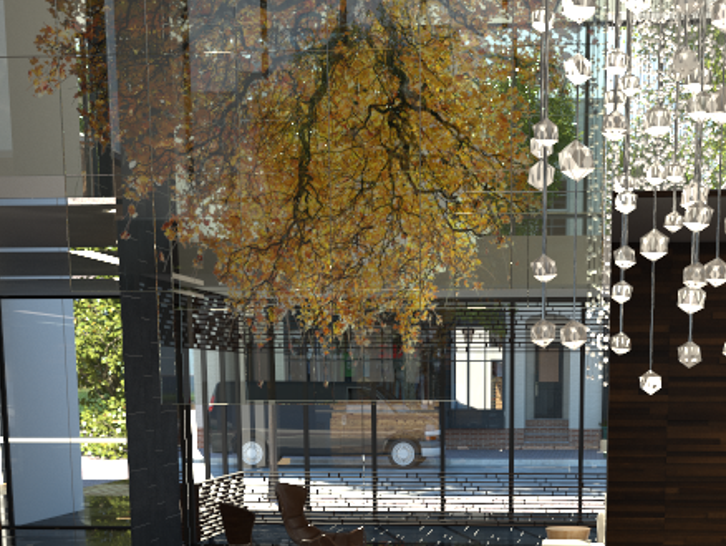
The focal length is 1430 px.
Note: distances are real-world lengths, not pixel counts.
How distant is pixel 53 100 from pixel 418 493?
9.17ft

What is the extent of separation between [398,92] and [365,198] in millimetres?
522

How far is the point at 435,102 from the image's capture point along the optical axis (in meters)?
7.47

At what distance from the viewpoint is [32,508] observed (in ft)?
59.4

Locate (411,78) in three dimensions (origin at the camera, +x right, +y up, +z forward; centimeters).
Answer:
(25, 90, 750)

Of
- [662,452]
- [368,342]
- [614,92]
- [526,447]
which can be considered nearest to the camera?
[614,92]

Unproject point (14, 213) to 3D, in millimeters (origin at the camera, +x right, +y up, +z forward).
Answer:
(-2158, 325, 9486)

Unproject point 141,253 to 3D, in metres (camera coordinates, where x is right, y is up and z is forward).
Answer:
(-1.12, 0.08, 7.66)

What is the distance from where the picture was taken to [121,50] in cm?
774

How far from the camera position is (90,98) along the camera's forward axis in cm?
775

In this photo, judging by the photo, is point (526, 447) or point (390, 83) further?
point (526, 447)

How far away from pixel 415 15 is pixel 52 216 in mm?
3204

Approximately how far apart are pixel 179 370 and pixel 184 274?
48 cm

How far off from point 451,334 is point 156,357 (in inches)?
67.8

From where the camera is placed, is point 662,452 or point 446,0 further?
point 662,452

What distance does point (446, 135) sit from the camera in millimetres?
7449

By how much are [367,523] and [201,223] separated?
1961 millimetres

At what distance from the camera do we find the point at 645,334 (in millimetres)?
10997

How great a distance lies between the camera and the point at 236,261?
7.58 metres

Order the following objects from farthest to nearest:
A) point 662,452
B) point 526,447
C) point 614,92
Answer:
point 662,452
point 526,447
point 614,92

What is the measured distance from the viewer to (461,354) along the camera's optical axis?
8281mm

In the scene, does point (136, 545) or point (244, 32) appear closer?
point (244, 32)

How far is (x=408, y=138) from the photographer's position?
7.48 metres
